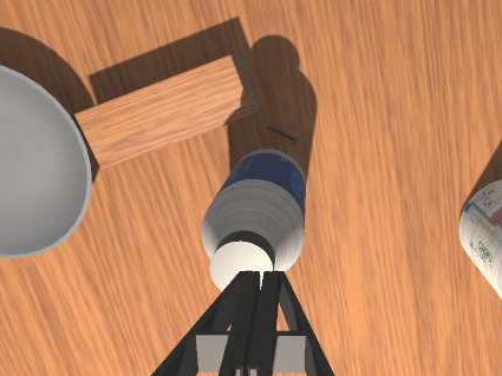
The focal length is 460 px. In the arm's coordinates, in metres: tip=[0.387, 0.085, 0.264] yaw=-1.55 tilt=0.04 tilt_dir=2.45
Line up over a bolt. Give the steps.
Bolt: at (285, 134)
Going straight down, the gripper lands at: (293, 135)
Error right in the image: about -0.006 m
Error up in the image: about 0.001 m
Image right, in the arm's axes = (cos(yaw), sin(yaw)) = (cos(-1.55), sin(-1.55)) = (0.021, -1.000)
Image up, in the arm's axes = (-sin(yaw), cos(yaw)) = (1.000, 0.021)
Move = error right * image right + error up * image up = -0.006 * (0.021, -1.000) + 0.001 * (1.000, 0.021) = (0.001, 0.006) m
Target = tip + move = (0.387, 0.085) + (0.001, 0.006) = (0.388, 0.091) m
Distance to move = sqrt(0.001^2 + 0.006^2) = 0.006 m
Already lined up (within 0.02 m)? 0.006 < 0.02, so yes
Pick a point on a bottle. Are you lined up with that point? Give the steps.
Bottle: at (256, 217)
Going straight down, the gripper lands at: (293, 135)
Error right in the image: about -0.014 m
Error up in the image: about -0.022 m
Image right, in the arm's axes = (cos(yaw), sin(yaw)) = (cos(-1.55), sin(-1.55)) = (0.021, -1.000)
Image up, in the arm's axes = (-sin(yaw), cos(yaw)) = (1.000, 0.021)
Move = error right * image right + error up * image up = -0.014 * (0.021, -1.000) + (-0.022) * (1.000, 0.021) = (-0.022, 0.014) m
Target = tip + move = (0.387, 0.085) + (-0.022, 0.014) = (0.365, 0.099) m
Distance to move = sqrt((-0.022)^2 + 0.014^2) = 0.026 m
Lined up (within 0.02 m)? 0.026 >= 0.02, so no
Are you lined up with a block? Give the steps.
Block: at (169, 111)
Going straight down, the gripper lands at: (293, 135)
Error right in the image: about -0.079 m
Error up in the image: about 0.023 m
Image right, in the arm's axes = (cos(yaw), sin(yaw)) = (cos(-1.55), sin(-1.55)) = (0.021, -1.000)
Image up, in the arm's axes = (-sin(yaw), cos(yaw)) = (1.000, 0.021)
Move = error right * image right + error up * image up = -0.079 * (0.021, -1.000) + 0.023 * (1.000, 0.021) = (0.021, 0.079) m
Target = tip + move = (0.387, 0.085) + (0.021, 0.079) = (0.408, 0.164) m
Distance to move = sqrt(0.021^2 + 0.079^2) = 0.082 m
Lined up (within 0.02 m)? 0.082 >= 0.02, so no
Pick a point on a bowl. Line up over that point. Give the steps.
Bowl: at (17, 164)
Going straight down, the gripper lands at: (293, 135)
Error right in the image: about -0.209 m
Error up in the image: about -0.021 m
Image right, in the arm's axes = (cos(yaw), sin(yaw)) = (cos(-1.55), sin(-1.55)) = (0.021, -1.000)
Image up, in the arm's axes = (-sin(yaw), cos(yaw)) = (1.000, 0.021)
Move = error right * image right + error up * image up = -0.209 * (0.021, -1.000) + (-0.021) * (1.000, 0.021) = (-0.025, 0.209) m
Target = tip + move = (0.387, 0.085) + (-0.025, 0.209) = (0.362, 0.294) m
Distance to move = sqrt((-0.025)^2 + 0.209^2) = 0.210 m
Already lined up (within 0.02 m)? 0.210 >= 0.02, so no
